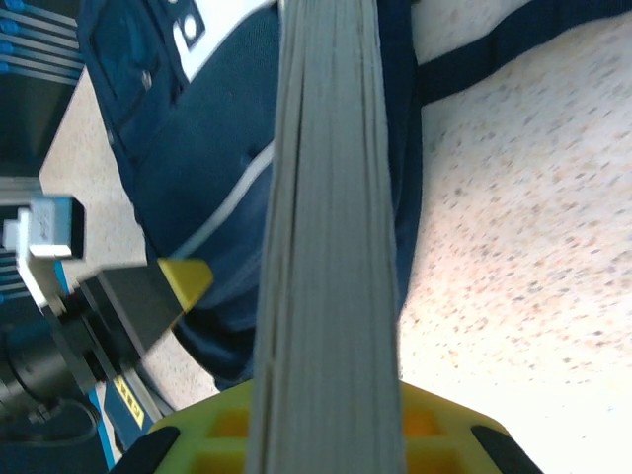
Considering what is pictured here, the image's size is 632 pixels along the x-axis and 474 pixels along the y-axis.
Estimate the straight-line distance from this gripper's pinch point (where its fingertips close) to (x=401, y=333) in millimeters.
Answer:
179

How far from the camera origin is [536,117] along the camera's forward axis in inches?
7.69

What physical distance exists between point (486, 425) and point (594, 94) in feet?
0.603

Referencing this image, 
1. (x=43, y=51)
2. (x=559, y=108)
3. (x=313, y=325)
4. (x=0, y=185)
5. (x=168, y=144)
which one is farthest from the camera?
(x=0, y=185)

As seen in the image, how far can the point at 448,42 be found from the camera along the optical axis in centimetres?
21.9

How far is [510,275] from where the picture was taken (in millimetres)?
212

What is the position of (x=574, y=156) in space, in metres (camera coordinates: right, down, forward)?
(0.125, -0.041, 0.187)

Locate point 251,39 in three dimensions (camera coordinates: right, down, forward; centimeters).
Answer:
(-4.3, -13.2, 25.0)

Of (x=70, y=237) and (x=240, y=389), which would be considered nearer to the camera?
(x=240, y=389)

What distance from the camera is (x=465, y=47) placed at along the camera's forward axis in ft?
0.699

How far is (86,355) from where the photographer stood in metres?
0.227

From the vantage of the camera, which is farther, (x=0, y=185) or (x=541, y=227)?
(x=0, y=185)

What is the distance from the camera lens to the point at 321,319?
0.205 ft

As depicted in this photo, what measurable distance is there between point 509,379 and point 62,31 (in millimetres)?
643

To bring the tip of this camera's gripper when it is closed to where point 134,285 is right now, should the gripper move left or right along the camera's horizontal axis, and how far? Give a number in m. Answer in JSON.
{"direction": "left", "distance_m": 0.110}

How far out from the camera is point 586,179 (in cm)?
18.5

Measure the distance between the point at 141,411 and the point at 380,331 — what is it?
52.4cm

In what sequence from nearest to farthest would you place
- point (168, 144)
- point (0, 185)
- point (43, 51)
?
point (168, 144)
point (43, 51)
point (0, 185)

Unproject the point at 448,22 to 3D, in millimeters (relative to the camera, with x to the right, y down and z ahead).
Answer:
(75, -124, 218)

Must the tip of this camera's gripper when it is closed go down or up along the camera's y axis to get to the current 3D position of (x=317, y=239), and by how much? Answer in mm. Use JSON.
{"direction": "up", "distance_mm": 35}

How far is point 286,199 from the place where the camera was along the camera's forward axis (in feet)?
0.226

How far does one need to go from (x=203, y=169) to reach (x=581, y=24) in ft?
0.826

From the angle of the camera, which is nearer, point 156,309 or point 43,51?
point 156,309

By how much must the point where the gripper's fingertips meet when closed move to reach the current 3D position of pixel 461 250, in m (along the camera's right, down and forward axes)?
(0.084, -0.029, 0.135)

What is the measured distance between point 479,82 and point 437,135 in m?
0.035

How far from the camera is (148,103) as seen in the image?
35.4 cm

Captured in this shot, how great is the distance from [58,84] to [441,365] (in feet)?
2.182
